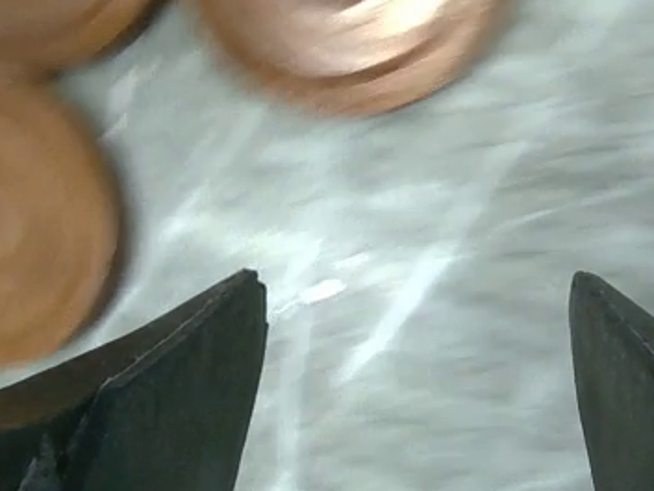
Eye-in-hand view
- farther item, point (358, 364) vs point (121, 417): point (358, 364)
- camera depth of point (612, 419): 4.2 inches
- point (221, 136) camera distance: 10.0 inches
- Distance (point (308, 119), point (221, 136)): 1.2 inches
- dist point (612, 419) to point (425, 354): 5.4 inches
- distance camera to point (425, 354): 9.6 inches
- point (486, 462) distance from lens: 9.6 inches
